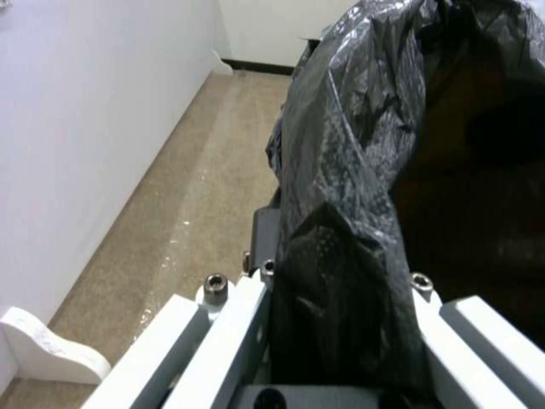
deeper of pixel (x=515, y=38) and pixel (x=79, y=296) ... Pixel (x=79, y=296)
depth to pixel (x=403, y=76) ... 11 cm
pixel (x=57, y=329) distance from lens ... 54 cm
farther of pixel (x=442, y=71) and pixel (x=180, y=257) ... Pixel (x=180, y=257)
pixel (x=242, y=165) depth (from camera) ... 102 cm
